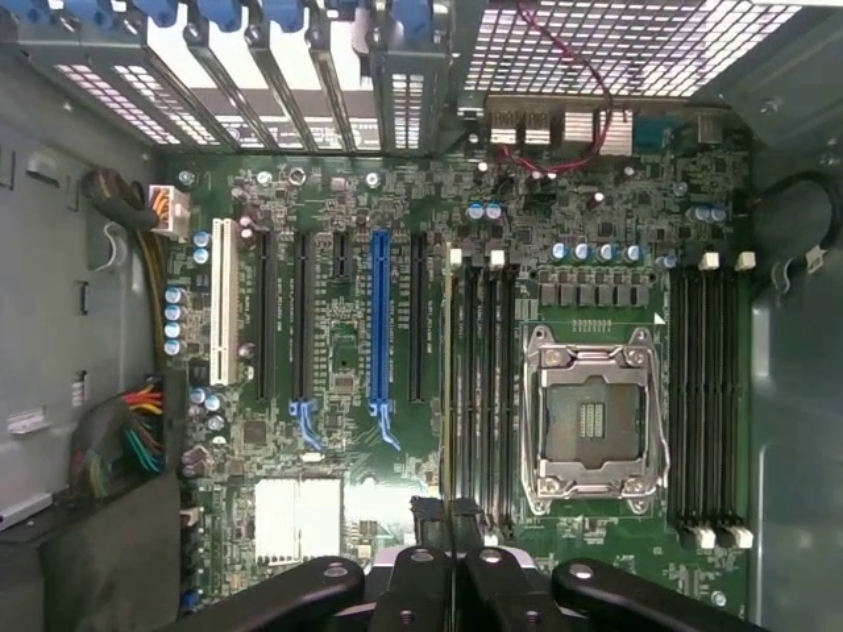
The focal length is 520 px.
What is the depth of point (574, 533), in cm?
28.4
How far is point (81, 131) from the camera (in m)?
0.215
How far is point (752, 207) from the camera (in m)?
0.285
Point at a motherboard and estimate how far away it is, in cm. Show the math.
Location: (510, 339)
Endpoints: (190, 382), (746, 373)
Span in the image = √((746 - 190)² + (382 - 373)²) = 556 px
Actual span ≈ 30.6 cm
Distance = focal length × actual span / span in the image = 520 × 30.6 / 556 = 28.6 cm
